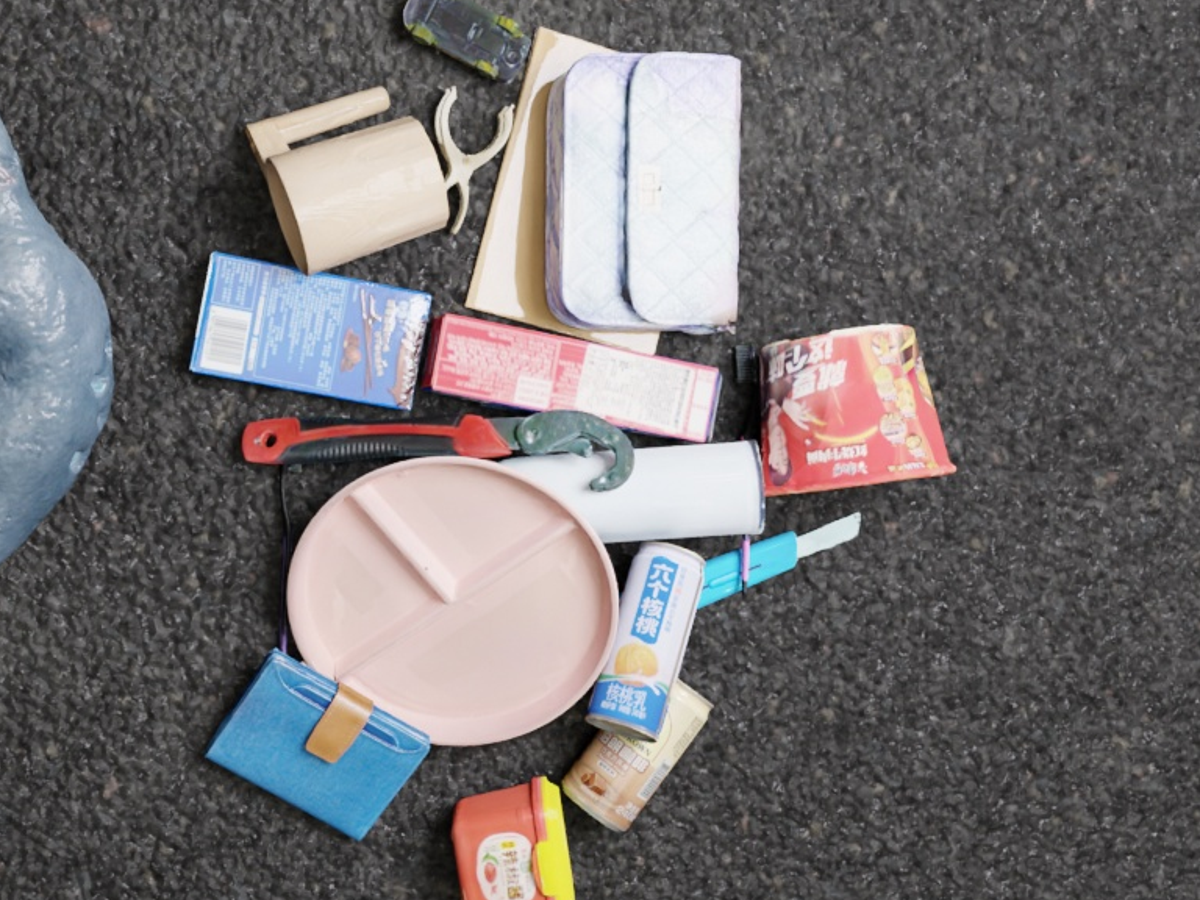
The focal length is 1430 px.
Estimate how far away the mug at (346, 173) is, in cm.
97.9
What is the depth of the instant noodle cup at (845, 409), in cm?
102.4
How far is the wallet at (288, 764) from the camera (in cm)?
101.3
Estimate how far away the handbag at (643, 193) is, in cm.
100.6
